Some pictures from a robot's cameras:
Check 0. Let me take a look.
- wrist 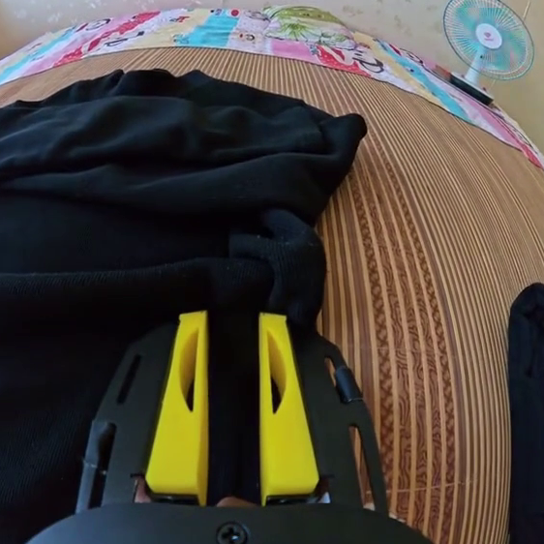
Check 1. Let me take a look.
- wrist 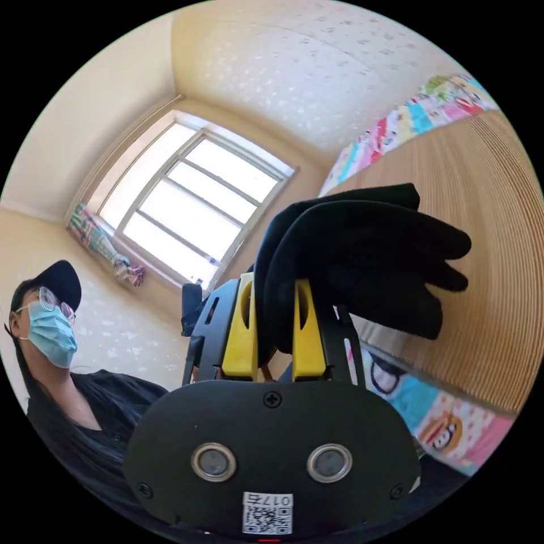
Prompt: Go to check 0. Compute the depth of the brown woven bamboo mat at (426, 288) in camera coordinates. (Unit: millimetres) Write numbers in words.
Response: Two hundred eight millimetres.

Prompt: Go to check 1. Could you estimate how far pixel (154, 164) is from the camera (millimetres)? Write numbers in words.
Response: One thousand four hundred four millimetres.

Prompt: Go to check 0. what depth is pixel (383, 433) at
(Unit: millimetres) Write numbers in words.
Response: One hundred thirty-nine millimetres.

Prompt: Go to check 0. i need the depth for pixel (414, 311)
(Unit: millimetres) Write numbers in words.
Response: One hundred ninety-three millimetres.

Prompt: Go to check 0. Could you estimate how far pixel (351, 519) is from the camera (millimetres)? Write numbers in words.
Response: Forty millimetres.

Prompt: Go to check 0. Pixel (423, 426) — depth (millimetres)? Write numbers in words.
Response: One hundred forty-five millimetres.

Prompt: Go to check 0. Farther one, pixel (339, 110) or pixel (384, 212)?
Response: Pixel (339, 110).

